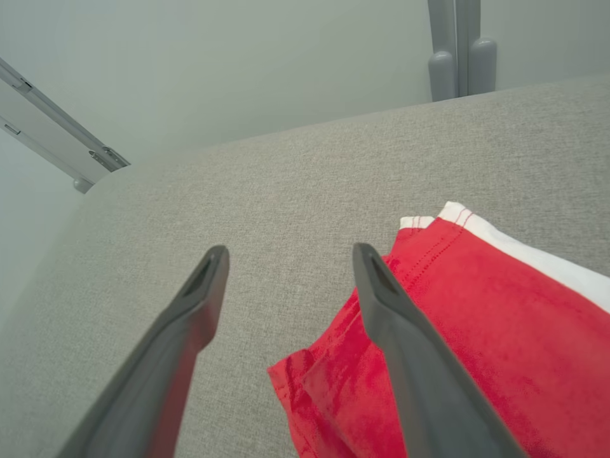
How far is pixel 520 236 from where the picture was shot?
8.37 inches

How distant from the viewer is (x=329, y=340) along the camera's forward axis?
21.9 centimetres

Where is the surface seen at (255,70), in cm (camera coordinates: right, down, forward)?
(-9.9, -31.8, 62.5)

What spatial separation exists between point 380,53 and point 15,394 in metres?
0.724

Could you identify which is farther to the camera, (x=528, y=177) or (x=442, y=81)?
(x=442, y=81)

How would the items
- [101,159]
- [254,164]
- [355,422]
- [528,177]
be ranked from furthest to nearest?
[101,159], [254,164], [528,177], [355,422]

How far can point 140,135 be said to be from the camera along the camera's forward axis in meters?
0.857

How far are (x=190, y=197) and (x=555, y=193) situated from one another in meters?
0.350

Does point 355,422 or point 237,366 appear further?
point 237,366

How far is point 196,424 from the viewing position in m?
0.227

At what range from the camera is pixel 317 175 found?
0.316m

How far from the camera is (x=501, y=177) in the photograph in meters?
0.242

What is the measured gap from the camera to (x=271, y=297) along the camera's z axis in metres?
0.256

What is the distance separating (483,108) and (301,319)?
0.823 feet

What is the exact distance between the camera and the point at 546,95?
0.281 m

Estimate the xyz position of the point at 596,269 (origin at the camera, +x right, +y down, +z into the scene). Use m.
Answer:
(0.167, 0.023, 0.187)

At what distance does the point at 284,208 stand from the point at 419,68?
43.4 cm

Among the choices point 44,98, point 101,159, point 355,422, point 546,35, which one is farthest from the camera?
point 101,159

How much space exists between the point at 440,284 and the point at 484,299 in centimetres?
2.5

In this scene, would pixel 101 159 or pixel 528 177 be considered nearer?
pixel 528 177

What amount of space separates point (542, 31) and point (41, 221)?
1158mm

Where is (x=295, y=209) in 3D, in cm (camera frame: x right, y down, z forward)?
(-0.8, -1.8, 29.8)

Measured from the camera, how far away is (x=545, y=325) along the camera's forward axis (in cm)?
17.5
